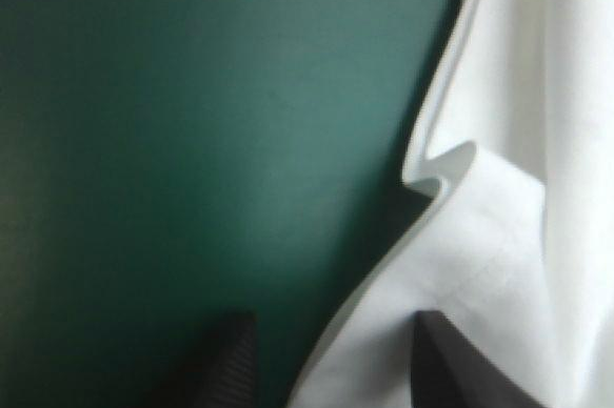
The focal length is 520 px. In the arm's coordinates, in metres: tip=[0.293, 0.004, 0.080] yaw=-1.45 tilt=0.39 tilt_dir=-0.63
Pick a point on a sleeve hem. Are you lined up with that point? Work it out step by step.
Sleeve hem: pixel (357, 407)
Spot straight below the gripper: (339, 348)
Offset right in the picture ≈ 0.004 m
Offset up in the picture ≈ -0.015 m
Picture right, in the arm's axes = (cos(yaw), sin(yaw)) = (cos(-1.45), sin(-1.45)) = (0.121, -0.993)
Picture up, in the arm's axes = (-sin(yaw), cos(yaw)) = (0.993, 0.121)
Move = offset right * picture right + offset up * picture up = 0.004 * (0.121, -0.993) + (-0.015) * (0.993, 0.121) = (-0.014, -0.006) m
Target = tip + move = (0.293, 0.004) + (-0.014, -0.006) = (0.279, -0.002) m
Length of the move = sqrt((-0.014)^2 + (-0.006)^2) = 0.015 m
Lined up (within 0.02 m)? 0.015 < 0.02, so yes
